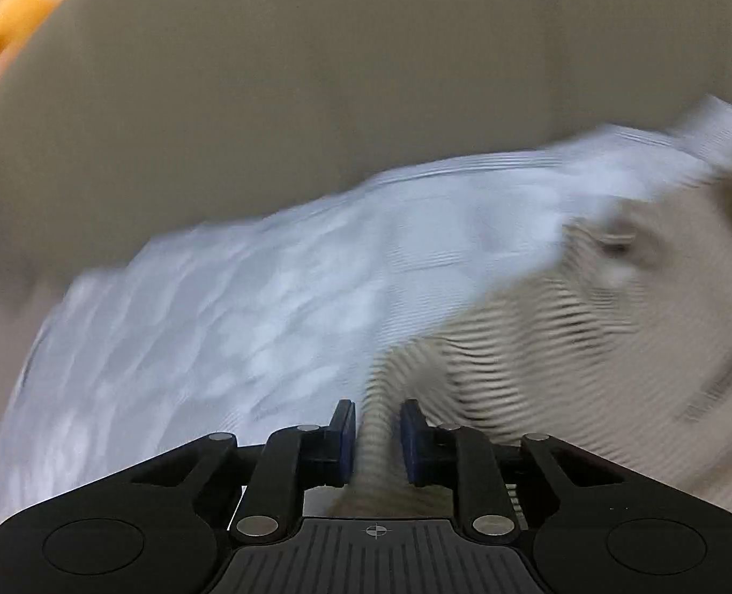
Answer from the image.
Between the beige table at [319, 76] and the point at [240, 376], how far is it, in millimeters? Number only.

237

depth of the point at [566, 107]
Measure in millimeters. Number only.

282

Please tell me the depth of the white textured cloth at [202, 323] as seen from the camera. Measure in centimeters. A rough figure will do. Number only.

29

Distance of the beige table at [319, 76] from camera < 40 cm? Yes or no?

yes

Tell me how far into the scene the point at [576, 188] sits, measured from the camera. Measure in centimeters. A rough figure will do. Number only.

25

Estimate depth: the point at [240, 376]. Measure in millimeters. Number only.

244

